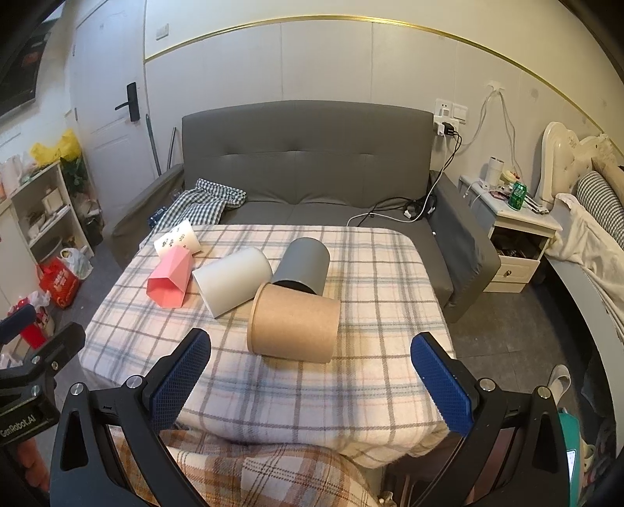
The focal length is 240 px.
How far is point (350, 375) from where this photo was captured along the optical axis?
25.6 centimetres

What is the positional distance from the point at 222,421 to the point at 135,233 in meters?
0.920

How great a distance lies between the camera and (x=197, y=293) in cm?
35.5

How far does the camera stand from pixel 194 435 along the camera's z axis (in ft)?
0.650

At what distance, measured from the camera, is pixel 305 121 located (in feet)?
2.831

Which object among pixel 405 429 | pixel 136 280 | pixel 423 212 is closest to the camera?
pixel 405 429

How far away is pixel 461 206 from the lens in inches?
28.86

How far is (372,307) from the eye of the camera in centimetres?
33.7

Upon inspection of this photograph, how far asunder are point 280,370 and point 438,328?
0.223 m

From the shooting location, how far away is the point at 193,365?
3.34 inches

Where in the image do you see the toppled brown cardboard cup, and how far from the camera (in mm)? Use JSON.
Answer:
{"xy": [293, 326], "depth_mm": 230}

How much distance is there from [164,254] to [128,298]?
0.108 metres

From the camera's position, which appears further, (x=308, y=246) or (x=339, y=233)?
(x=339, y=233)

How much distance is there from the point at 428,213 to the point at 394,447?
3.026 feet

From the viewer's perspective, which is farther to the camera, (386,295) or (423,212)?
(423,212)

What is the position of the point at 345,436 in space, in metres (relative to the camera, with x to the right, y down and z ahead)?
(0.034, 0.178, 0.197)

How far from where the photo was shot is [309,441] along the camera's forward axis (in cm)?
19.5

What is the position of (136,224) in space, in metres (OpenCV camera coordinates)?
(-0.737, -0.159, 0.806)
